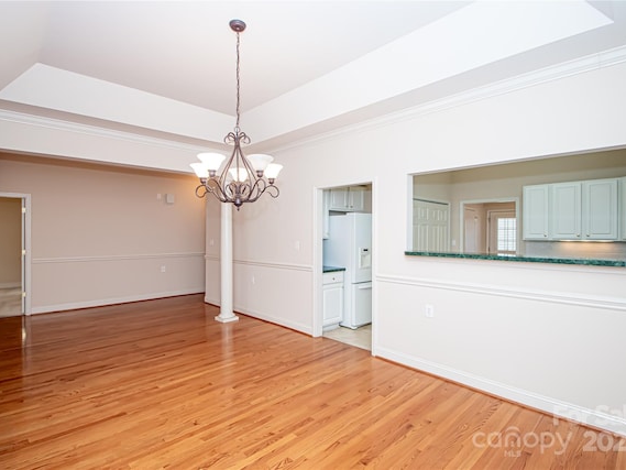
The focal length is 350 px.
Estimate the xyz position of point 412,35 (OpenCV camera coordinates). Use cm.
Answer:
(82, -164, 290)

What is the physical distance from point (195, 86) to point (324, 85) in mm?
1444

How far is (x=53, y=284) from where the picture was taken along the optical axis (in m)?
5.99

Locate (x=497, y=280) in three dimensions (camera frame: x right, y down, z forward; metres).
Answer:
(1.57, 0.38, 2.99)

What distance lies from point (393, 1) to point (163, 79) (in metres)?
2.51

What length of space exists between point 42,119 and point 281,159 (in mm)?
2832

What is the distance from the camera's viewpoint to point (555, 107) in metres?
2.64

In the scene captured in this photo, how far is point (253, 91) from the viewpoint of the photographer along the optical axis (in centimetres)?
405

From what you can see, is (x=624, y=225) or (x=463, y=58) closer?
(x=463, y=58)

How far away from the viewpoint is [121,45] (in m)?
3.06

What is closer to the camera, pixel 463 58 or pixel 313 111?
pixel 463 58

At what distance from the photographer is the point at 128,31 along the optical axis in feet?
9.29

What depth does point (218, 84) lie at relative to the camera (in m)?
3.84

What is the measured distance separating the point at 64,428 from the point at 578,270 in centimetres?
386

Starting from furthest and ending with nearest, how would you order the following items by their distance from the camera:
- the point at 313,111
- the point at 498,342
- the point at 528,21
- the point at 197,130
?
1. the point at 197,130
2. the point at 313,111
3. the point at 498,342
4. the point at 528,21

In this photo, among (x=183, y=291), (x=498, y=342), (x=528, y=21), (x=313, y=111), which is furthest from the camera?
(x=183, y=291)

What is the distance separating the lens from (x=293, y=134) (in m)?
4.39

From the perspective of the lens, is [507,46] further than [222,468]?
Yes

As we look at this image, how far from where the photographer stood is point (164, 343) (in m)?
4.37

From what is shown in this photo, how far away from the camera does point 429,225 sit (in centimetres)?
607

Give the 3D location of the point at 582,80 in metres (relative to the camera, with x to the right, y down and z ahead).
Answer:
(1.94, -1.11, 2.53)

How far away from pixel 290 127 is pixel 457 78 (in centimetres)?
199

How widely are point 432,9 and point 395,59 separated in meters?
0.55
